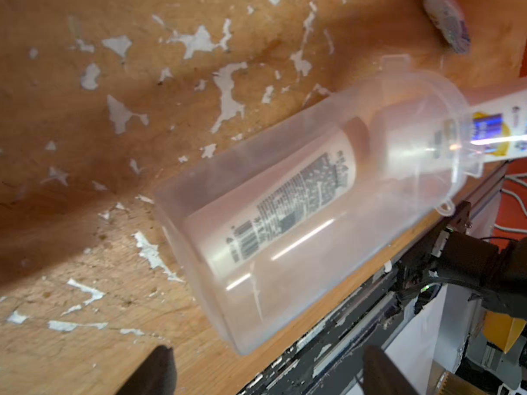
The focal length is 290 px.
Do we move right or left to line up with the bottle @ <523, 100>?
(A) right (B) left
A
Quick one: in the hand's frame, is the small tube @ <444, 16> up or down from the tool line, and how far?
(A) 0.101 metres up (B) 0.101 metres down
A
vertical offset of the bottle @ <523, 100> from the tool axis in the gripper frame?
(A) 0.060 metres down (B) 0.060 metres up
B
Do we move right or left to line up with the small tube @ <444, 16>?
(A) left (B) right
B
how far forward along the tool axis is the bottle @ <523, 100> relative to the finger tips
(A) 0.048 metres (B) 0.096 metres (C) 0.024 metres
B
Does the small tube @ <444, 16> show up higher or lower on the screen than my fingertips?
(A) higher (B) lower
A
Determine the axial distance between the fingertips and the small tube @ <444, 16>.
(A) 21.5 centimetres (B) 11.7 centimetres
A
